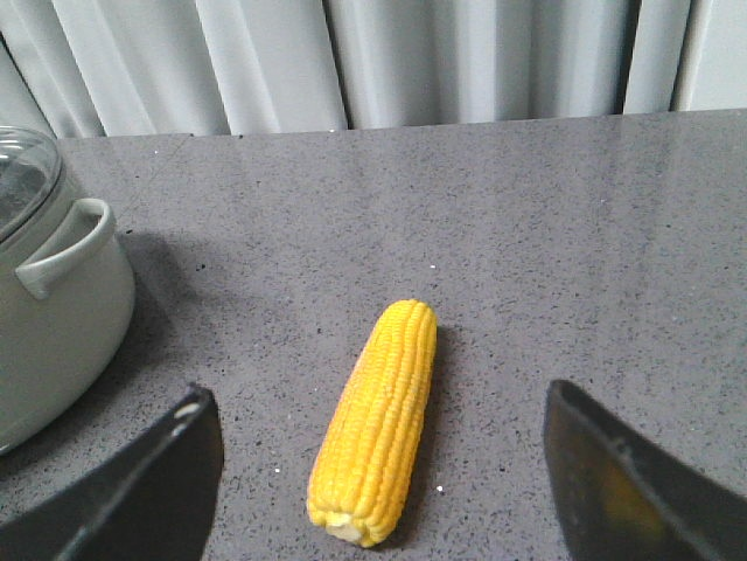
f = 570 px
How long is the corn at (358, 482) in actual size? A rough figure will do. Probably 153 millimetres.
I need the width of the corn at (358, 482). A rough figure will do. Best guess: 48 millimetres.
